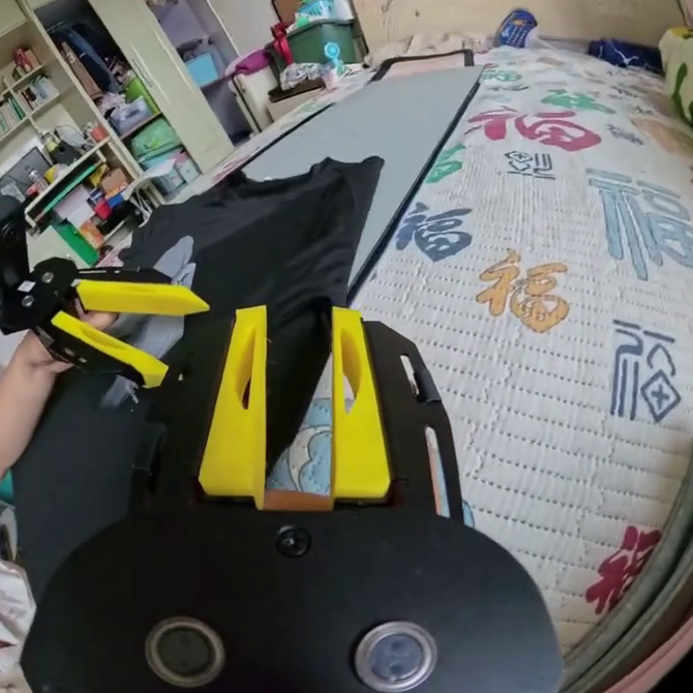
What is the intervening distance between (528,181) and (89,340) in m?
0.475

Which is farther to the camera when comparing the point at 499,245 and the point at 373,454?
the point at 499,245

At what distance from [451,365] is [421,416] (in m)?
0.141

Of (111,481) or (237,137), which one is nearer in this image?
(111,481)

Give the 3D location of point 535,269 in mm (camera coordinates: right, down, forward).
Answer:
(169, -62, 227)

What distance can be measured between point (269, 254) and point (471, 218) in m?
0.234

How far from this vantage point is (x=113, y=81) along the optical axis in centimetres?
130.8

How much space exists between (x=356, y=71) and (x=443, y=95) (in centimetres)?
130.5

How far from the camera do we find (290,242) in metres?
0.324

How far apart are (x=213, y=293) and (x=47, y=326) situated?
0.642 feet

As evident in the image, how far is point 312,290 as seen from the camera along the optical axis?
0.254 meters

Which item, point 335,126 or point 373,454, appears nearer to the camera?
point 373,454

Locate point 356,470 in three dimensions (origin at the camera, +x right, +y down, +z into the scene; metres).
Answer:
(0.003, 0.029, 0.066)

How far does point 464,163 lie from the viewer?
34.6 centimetres

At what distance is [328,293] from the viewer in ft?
0.813

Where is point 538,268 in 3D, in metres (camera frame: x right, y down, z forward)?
(0.172, -0.063, 0.226)

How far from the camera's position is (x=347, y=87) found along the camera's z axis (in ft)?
3.615

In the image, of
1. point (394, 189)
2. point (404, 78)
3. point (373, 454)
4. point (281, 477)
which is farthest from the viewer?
point (404, 78)

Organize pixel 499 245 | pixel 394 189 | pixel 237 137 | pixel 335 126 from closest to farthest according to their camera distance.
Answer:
pixel 499 245 < pixel 394 189 < pixel 335 126 < pixel 237 137

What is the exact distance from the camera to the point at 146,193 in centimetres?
195.9

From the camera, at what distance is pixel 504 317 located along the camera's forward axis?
8.50 inches

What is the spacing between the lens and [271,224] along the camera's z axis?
0.367 meters
